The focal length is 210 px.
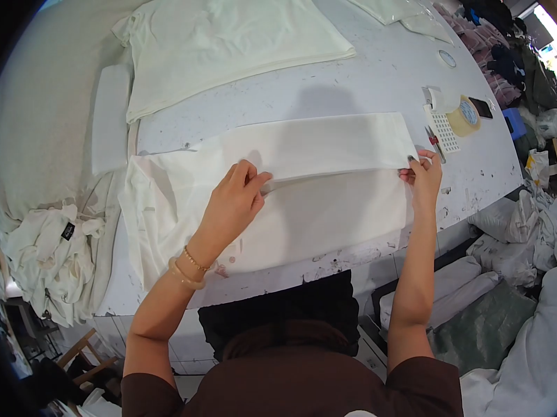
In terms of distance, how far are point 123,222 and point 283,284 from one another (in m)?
0.36

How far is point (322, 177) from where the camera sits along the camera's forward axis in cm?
38.1

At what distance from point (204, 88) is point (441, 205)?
61.4cm

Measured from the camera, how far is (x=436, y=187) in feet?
1.04

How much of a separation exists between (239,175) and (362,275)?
43.98 inches

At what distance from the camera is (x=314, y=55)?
1.351 feet

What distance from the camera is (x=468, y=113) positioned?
38.2 centimetres

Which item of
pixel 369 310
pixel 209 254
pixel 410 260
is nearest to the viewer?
pixel 209 254

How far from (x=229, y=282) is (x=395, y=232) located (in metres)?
0.35

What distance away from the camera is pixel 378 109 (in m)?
0.41

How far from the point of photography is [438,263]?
3.580ft

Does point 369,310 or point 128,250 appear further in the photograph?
point 369,310

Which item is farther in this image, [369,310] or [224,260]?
[369,310]

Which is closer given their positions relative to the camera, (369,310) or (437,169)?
(437,169)

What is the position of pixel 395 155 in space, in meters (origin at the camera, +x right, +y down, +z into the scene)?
(0.240, -0.110, 0.384)

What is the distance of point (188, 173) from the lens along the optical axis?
1.222 ft

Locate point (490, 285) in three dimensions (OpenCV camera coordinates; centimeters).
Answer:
(111.1, 42.4, 65.1)

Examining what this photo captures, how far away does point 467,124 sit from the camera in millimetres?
362

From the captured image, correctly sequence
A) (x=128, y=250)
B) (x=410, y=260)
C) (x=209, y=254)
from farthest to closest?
(x=128, y=250) → (x=410, y=260) → (x=209, y=254)

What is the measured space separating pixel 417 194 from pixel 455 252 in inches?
50.65

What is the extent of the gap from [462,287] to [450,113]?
0.98 m

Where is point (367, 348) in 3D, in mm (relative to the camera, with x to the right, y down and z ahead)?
(389, 648, 761)

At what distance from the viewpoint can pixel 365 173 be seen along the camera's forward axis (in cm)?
38.7
